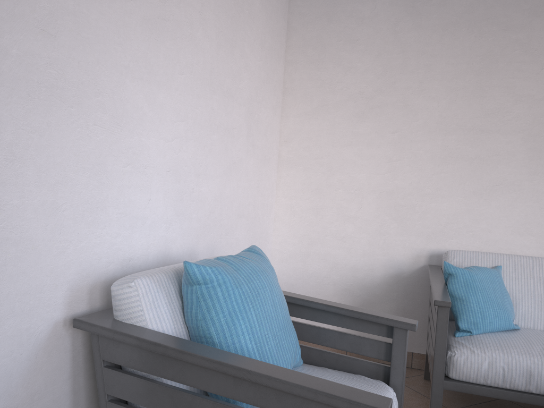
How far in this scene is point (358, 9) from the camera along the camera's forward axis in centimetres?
297

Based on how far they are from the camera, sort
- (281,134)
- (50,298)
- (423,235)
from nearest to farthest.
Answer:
(50,298), (423,235), (281,134)

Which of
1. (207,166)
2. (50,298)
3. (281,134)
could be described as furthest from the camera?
(281,134)

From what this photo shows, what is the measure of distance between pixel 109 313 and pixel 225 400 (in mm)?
394

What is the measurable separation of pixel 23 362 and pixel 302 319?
2.13 meters

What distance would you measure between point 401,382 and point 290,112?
193cm

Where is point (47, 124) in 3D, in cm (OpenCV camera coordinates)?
(-55, -19, 115)

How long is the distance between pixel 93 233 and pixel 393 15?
7.77ft

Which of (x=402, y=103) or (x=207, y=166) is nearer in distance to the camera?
(x=207, y=166)

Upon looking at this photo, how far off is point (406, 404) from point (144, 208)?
1673 mm

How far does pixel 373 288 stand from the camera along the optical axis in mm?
2945

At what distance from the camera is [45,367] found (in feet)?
3.95

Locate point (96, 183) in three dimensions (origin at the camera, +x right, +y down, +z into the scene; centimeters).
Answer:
(-50, -6, 135)

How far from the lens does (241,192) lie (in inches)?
98.1

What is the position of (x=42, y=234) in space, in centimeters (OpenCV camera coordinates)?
(-56, 7, 116)

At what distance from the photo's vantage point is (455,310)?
2.26 metres

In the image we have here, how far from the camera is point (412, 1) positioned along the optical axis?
2.88 m

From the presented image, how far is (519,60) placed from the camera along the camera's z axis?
271cm

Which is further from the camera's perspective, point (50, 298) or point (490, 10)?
point (490, 10)

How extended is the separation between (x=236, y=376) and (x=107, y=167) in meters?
0.72

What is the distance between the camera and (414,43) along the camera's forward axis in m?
2.88

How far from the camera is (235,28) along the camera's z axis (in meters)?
2.25

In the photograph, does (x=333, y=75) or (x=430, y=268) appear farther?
(x=333, y=75)
